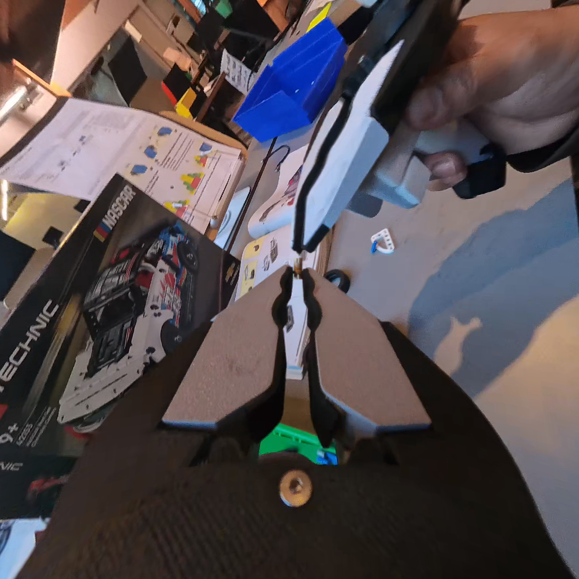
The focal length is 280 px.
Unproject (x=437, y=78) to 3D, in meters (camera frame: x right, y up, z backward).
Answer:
(0.073, 0.102, -0.134)

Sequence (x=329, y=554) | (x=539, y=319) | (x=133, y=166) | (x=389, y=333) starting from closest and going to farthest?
(x=329, y=554)
(x=389, y=333)
(x=539, y=319)
(x=133, y=166)

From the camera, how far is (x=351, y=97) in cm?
17.2

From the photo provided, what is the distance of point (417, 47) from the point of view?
115 mm

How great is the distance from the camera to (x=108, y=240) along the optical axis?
1.385 feet

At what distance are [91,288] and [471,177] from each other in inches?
18.43

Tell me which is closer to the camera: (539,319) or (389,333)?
(389,333)

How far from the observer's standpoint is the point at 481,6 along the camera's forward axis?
0.437 metres

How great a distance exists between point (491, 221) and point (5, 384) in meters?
0.572

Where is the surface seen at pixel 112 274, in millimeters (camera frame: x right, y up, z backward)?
(-263, 20, -424)

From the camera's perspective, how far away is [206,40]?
364.0cm

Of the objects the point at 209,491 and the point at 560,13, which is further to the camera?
the point at 560,13

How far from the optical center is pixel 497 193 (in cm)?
27.6

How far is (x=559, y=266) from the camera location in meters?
0.212

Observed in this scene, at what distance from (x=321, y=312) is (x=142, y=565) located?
75mm

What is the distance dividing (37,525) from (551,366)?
13.065 ft

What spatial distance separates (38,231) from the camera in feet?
16.950

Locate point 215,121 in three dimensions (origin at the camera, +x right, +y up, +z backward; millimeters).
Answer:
(-578, 1337, -2271)

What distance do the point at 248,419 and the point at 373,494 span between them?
32 mm

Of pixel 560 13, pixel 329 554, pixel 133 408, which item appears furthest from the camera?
pixel 560 13

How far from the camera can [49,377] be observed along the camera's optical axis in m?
0.367

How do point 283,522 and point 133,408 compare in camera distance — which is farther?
point 133,408

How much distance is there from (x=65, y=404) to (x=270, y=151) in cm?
73.4
